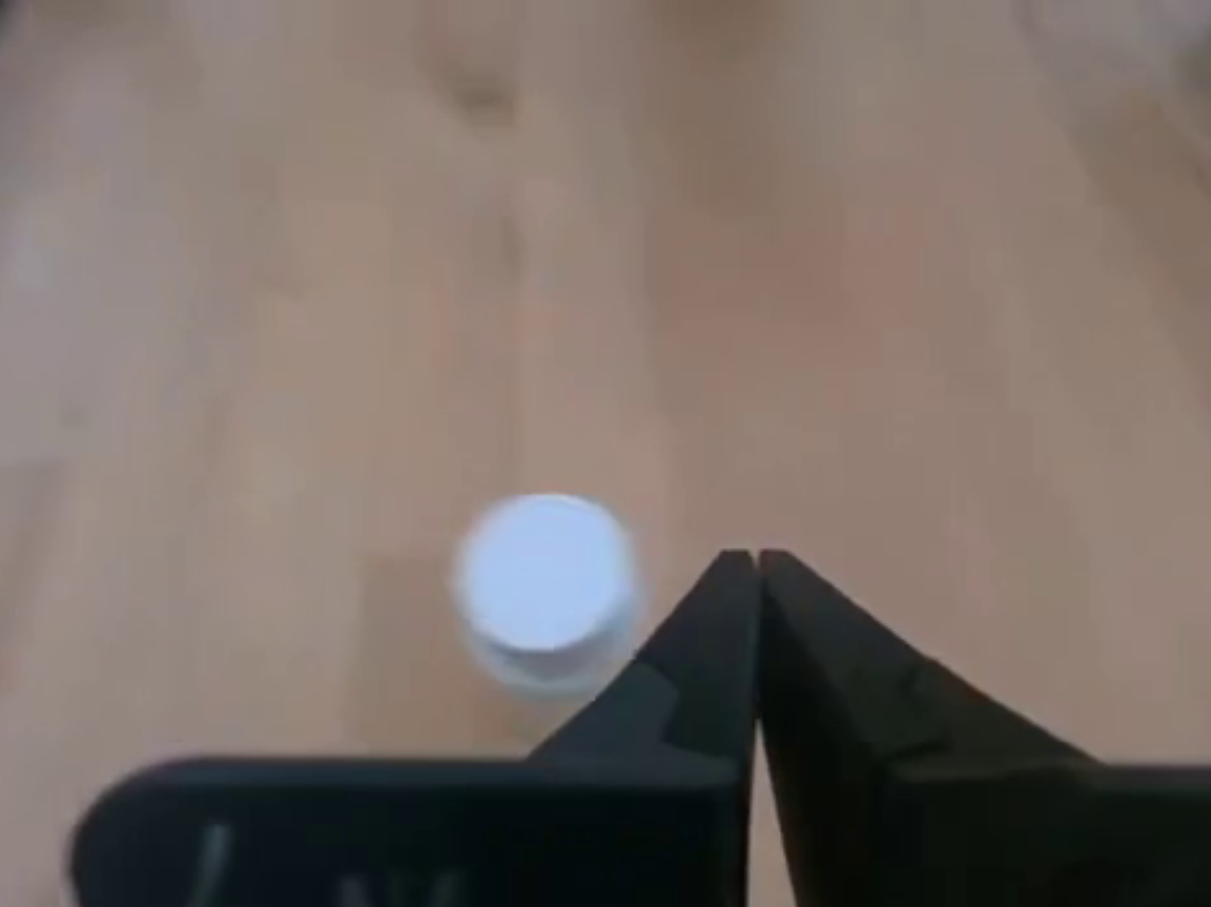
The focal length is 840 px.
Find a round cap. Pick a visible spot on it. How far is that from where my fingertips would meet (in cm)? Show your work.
Where the fingertips would meet: at (755, 608), depth ≈ 10.9 cm
Round cap: at (550, 591), depth ≈ 16.9 cm
Ahead = object depth - fingertip depth = 16.9 - 10.9 = 6.0 cm
Right of the fingertips ≈ -3.6 cm
Down from the fingertips ≈ 0.7 cm
Total distance = √(ahead² + right² + down²) = √(6.0² + (-3.6)² + 0.7²) = 7.0 cm
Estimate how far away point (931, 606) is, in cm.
24.4
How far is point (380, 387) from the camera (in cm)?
27.5
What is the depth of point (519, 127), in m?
0.34
